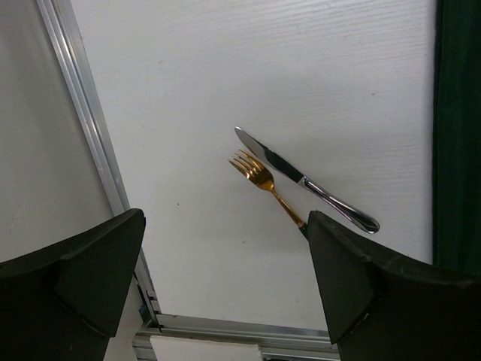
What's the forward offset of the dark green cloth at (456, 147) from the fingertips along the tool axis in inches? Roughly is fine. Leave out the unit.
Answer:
4
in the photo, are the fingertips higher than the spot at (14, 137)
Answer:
no
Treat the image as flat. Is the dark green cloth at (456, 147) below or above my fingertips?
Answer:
above
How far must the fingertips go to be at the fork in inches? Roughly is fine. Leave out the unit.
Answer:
7
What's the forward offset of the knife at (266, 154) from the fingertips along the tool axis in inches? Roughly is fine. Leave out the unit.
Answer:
6
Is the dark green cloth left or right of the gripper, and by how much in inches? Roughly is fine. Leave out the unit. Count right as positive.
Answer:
+8
